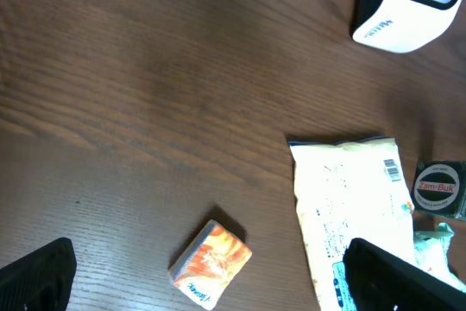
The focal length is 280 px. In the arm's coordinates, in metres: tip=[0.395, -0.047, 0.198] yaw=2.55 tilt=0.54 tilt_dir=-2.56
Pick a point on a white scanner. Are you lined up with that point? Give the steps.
White scanner: pixel (399, 24)
Spot straight below the gripper: (162, 195)
Offset right in the picture ≈ 0.247 m
Offset up in the picture ≈ 0.184 m
Picture right, in the arm's axes = (cos(yaw), sin(yaw)) = (cos(2.55), sin(2.55)) = (-0.830, 0.558)
Picture up, in the arm's axes = (-sin(yaw), cos(yaw)) = (-0.558, -0.830)
Move = offset right * picture right + offset up * picture up = 0.247 * (-0.830, 0.558) + 0.184 * (-0.558, -0.830) = (-0.308, -0.015) m
Goal = tip + move = (0.395, -0.047) + (-0.308, -0.015) = (0.087, -0.062) m
Length of the move = sqrt((-0.308)^2 + (-0.015)^2) = 0.308 m
Lined up (within 0.02 m)? 0.308 >= 0.02, so no
